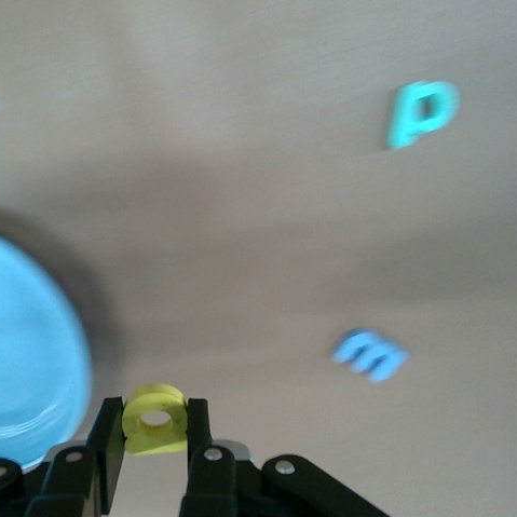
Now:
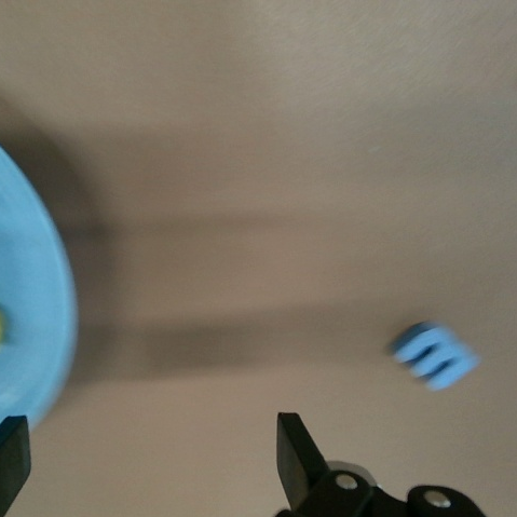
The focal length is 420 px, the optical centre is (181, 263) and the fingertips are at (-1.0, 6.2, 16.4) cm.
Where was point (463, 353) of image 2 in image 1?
[390, 351]
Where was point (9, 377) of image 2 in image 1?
[52, 400]
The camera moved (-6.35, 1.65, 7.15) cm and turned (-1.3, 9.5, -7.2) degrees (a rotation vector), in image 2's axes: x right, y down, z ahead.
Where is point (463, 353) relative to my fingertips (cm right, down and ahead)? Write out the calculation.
Match in image 1: (390, 351)
Lens distortion: small
Without the rotation = (390, 351) rotated by (1.3, -9.5, 7.2) degrees = (298, 356)
Disparity in x = 298 − 463 = -165 px
Pixels from centre = 298 − 181 = 117 px
Depth = (focal length × move right − pixels from centre × move ahead) / disparity = (420 × (-6.35) − 117 × 7.15) / (-165) = (-2667 − 836.55) / (-165) = -3503.55 / (-165) = 21.2 cm
Right of the camera ≈ 14.4 cm
Down from the camera ≈ 4.6 cm
From the fingertips = (right, down, depth) − fingertips = (14.4, 4.6, 21.2) − (-1.0, 6.2, 16.4) = (15.4, -1.6, 4.8) cm
Between the fingers? no
